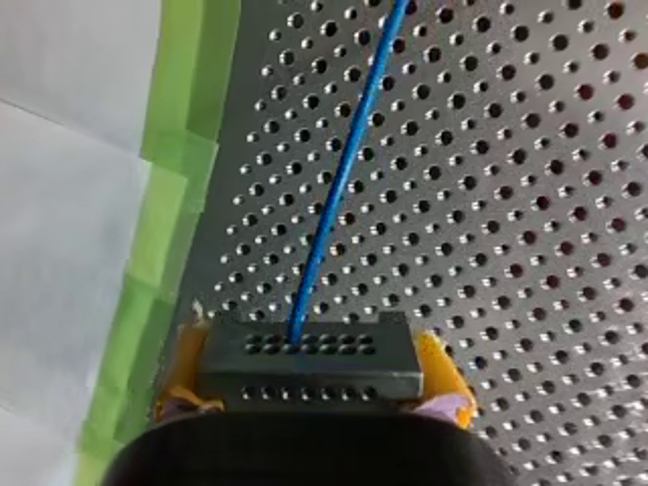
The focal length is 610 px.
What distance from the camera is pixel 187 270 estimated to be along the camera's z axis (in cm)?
40.3

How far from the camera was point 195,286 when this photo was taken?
40.4 cm

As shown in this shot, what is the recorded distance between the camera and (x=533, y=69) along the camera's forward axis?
1.069ft

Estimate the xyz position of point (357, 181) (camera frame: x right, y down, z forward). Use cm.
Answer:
(2.0, -3.7, 36.3)

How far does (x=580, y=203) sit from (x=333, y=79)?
0.152 meters

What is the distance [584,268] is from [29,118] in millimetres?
362

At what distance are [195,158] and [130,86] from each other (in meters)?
0.062

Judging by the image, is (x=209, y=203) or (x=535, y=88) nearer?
(x=535, y=88)

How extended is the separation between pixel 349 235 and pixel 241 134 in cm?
9.0

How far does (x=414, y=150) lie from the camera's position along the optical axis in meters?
0.350

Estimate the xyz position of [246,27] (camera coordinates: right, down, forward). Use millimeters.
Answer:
(-46, -126, 359)

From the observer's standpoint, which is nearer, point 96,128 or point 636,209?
point 636,209

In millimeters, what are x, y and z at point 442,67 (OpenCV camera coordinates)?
(64, -95, 337)

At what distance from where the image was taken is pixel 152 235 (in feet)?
1.326

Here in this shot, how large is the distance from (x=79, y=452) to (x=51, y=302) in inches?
4.70

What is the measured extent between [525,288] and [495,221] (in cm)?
4.2

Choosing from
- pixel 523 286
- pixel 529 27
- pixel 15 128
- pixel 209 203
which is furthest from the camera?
pixel 15 128

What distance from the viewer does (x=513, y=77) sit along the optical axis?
33.3 centimetres

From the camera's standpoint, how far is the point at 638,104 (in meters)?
0.317

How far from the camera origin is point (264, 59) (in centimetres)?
36.0

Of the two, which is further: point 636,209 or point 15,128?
point 15,128

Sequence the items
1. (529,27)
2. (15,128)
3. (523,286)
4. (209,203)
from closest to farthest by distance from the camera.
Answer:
(529,27), (523,286), (209,203), (15,128)

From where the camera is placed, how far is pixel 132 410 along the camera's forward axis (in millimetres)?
439
